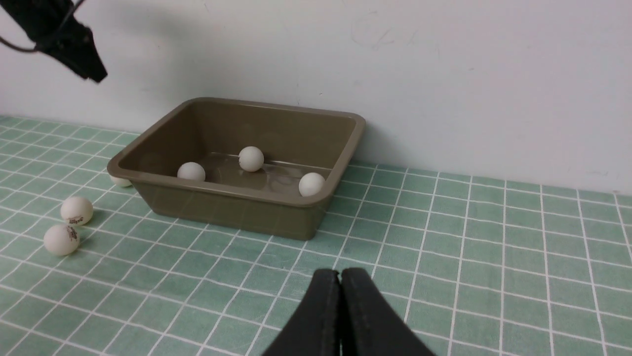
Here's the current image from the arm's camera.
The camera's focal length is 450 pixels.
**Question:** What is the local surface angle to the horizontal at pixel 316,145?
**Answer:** about 86 deg

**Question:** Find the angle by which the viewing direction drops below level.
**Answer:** about 34 deg

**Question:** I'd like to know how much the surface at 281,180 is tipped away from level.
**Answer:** about 1 deg

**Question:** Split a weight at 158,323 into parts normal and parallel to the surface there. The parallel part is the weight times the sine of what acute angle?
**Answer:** about 0 deg

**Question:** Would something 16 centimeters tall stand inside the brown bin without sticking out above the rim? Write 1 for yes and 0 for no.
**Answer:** 0

